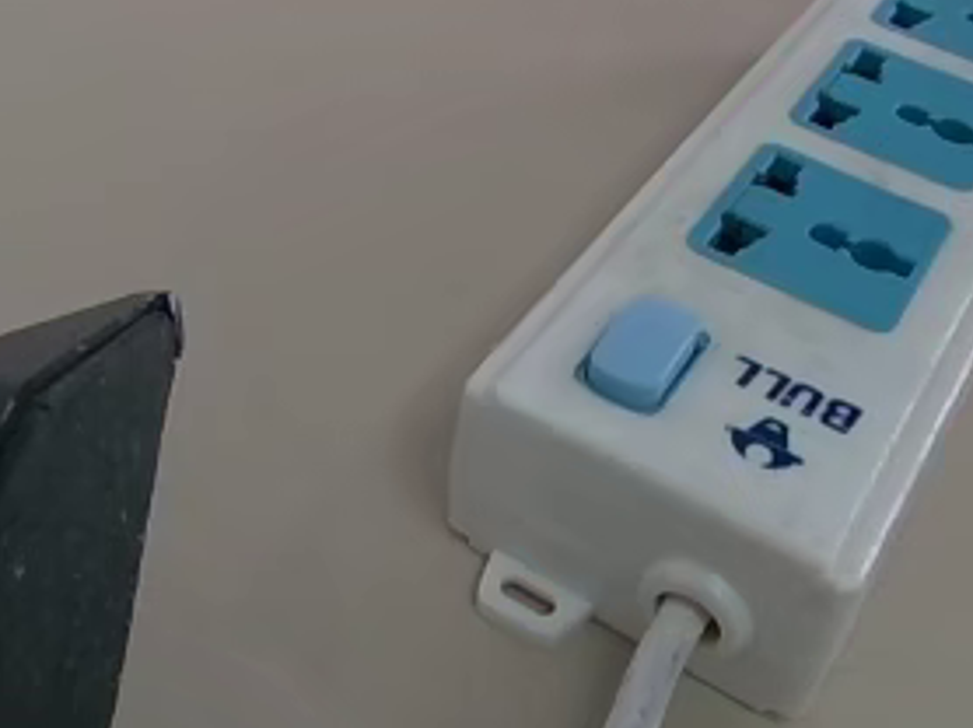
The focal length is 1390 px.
Question: With col = int(2 * x / width), which index would the blue switch at pixel (649,344) get, column 0 or column 1?
[1] column 0
[2] column 1
Answer: [2] column 1

Question: Because of the power strip at pixel (701,428), which side of the frame is the risky lane, left or right?
[1] right
[2] left
Answer: [1] right

